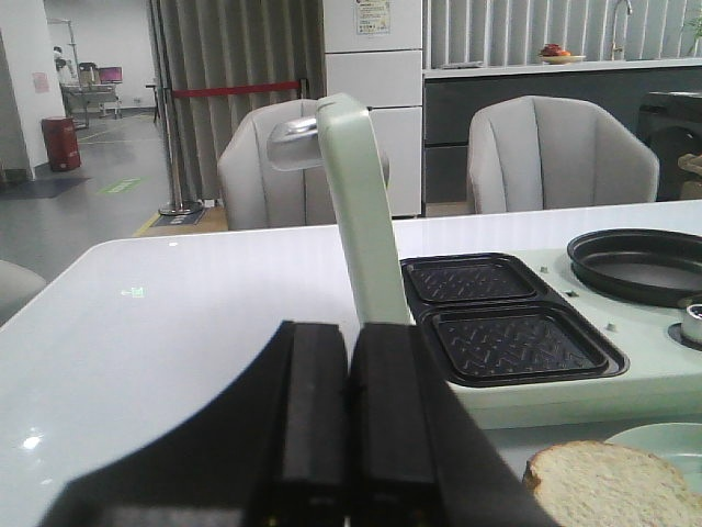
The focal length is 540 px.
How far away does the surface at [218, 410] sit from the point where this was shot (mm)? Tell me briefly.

Roughly 81 mm.

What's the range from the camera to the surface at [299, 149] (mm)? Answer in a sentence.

I'd estimate 359 mm.

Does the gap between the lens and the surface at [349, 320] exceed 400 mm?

yes

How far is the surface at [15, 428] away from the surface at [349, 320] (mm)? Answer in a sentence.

My estimate is 314 mm.

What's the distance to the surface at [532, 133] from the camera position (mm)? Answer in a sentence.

The surface at [532, 133] sits about 1389 mm away.

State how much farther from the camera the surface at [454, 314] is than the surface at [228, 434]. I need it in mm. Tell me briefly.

392 mm behind.

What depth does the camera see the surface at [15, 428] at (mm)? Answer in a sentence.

It's about 434 mm away.

